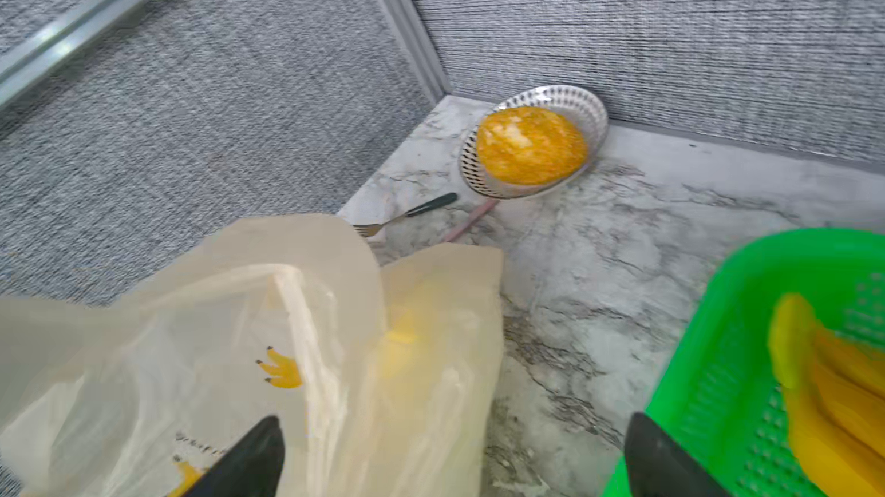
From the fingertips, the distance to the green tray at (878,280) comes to 30cm.
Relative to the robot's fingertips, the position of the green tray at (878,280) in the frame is higher.
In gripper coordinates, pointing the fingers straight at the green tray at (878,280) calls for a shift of 26cm to the right and 5cm down.
